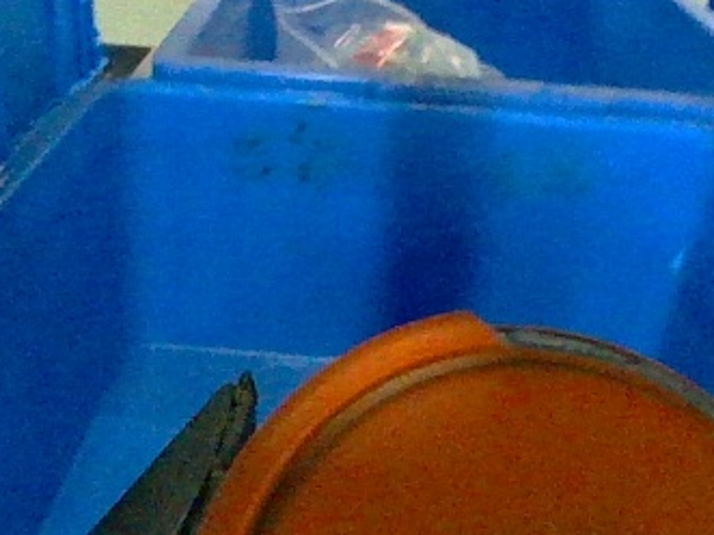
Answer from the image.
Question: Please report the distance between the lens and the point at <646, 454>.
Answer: 68 mm

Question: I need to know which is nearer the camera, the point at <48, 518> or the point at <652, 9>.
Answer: The point at <48, 518>

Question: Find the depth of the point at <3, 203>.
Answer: 317 mm

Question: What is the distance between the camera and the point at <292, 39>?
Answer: 635 mm

